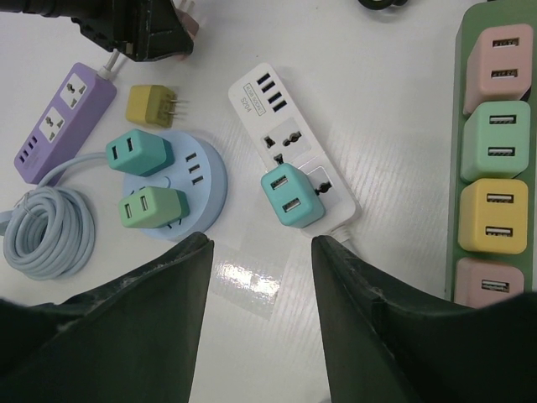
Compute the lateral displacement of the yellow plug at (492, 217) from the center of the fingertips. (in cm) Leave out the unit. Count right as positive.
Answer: 12.5
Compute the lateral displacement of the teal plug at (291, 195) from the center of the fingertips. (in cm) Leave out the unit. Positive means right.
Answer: 1.9
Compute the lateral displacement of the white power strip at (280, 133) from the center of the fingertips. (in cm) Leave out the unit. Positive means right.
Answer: 1.4
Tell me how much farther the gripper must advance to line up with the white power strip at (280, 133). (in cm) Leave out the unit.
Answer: 13.9
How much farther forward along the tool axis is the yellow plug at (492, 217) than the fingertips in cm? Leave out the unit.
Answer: 2.4
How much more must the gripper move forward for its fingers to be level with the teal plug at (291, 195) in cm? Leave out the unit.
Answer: 6.2
